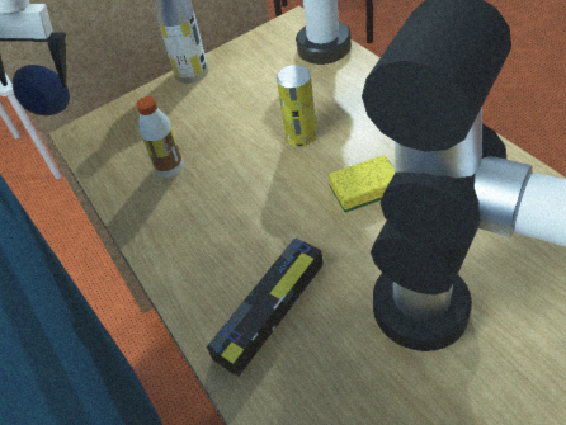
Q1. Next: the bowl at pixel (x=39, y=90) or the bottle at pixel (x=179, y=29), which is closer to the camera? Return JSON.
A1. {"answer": "bowl"}

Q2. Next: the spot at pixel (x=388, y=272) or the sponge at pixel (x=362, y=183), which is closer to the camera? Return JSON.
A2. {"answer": "spot at pixel (x=388, y=272)"}

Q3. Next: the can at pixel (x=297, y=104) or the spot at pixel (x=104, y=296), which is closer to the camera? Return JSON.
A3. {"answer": "can at pixel (x=297, y=104)"}

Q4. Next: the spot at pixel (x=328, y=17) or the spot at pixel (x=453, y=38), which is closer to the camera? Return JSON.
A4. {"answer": "spot at pixel (x=453, y=38)"}

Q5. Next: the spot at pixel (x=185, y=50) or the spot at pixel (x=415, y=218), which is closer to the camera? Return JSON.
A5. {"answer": "spot at pixel (x=415, y=218)"}

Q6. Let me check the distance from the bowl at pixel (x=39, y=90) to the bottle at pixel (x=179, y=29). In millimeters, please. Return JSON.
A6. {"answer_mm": 287}

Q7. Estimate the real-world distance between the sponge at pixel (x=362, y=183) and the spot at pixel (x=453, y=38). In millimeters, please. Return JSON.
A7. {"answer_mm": 447}

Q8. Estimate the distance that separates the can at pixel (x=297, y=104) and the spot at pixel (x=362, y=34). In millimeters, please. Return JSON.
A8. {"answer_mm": 1901}

